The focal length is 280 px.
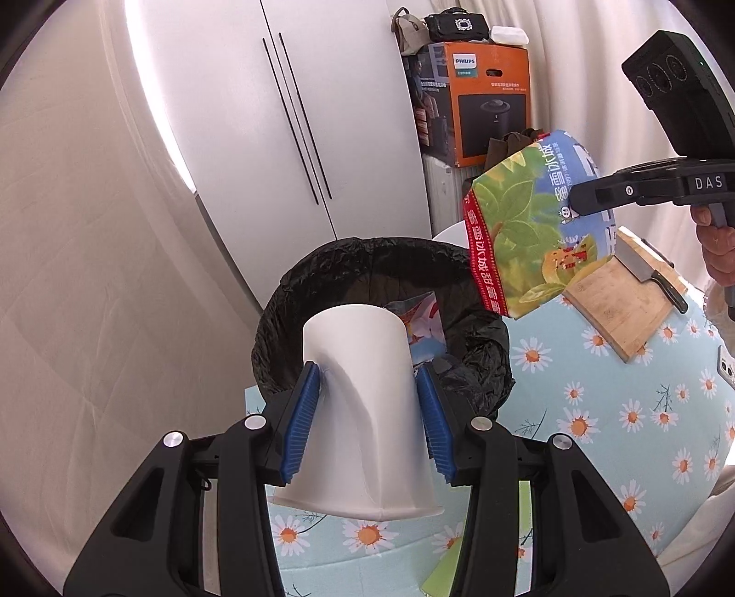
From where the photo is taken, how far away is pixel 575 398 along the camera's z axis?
30.0 centimetres

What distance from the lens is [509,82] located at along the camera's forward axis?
2.518ft

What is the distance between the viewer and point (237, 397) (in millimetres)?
771

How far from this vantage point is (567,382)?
0.321 m

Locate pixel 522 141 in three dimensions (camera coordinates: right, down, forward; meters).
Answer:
(0.547, -0.552, 0.771)

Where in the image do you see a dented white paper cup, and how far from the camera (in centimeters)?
(363, 404), 9.1 centimeters

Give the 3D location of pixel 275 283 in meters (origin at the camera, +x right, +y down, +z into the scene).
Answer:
(-0.458, -0.078, 1.380)

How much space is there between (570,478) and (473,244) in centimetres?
14.1

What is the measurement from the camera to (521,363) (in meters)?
0.367

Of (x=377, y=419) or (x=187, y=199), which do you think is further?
(x=187, y=199)

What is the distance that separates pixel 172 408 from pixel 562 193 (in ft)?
2.250

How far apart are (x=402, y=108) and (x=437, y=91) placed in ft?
0.677

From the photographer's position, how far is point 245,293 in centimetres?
131.0

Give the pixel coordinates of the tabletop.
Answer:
(620, 413)

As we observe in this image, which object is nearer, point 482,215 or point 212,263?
point 482,215

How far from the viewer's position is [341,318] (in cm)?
12.1

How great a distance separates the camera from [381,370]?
10.1 centimetres

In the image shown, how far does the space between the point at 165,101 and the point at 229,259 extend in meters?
0.814

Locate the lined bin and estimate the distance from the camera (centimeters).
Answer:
(322, 261), 34.1 centimeters

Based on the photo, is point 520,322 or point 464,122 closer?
point 520,322
